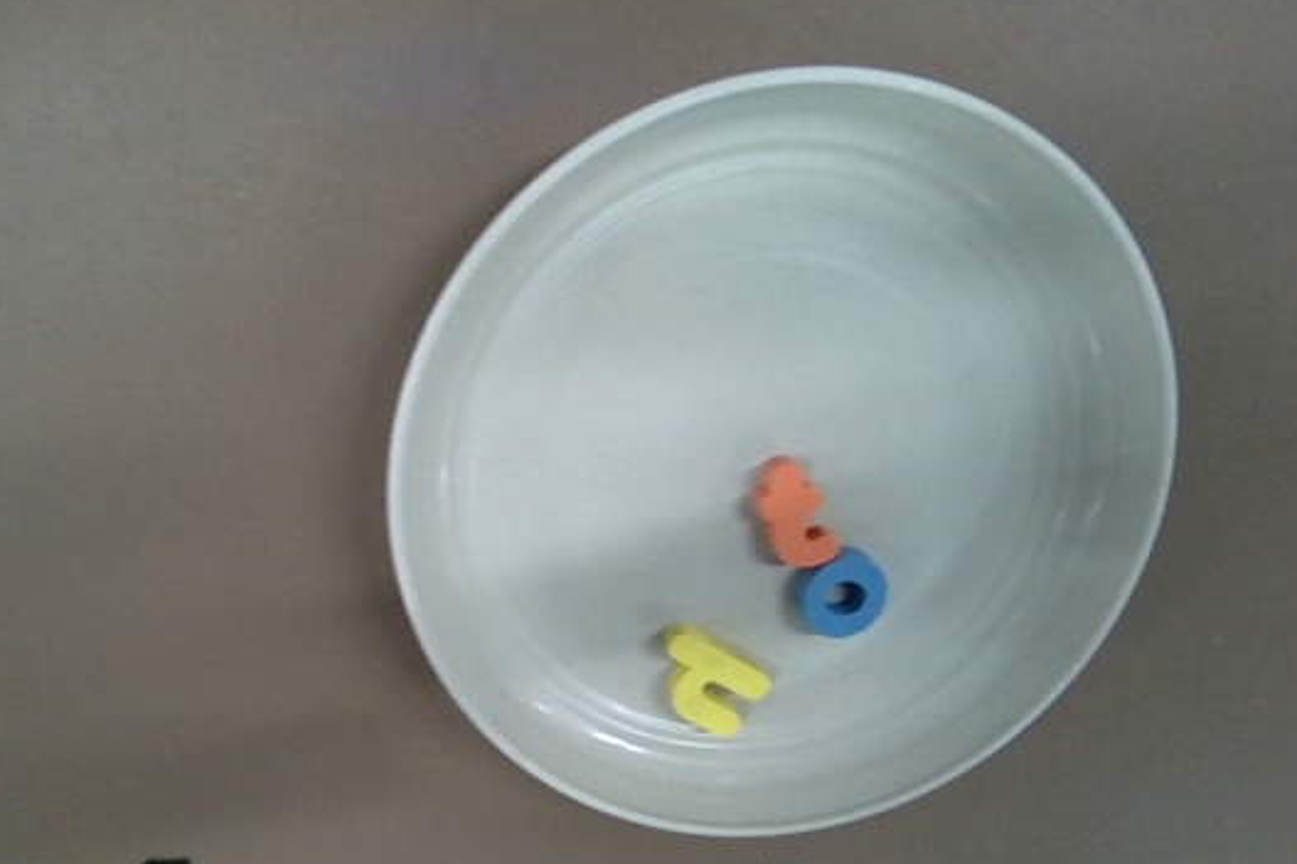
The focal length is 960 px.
The physical width of the beige plate at pixel x=614, y=390 comes out to 19.6 centimetres.
The distance from the camera to the beige plate at pixel x=614, y=390 is 24.6 centimetres.
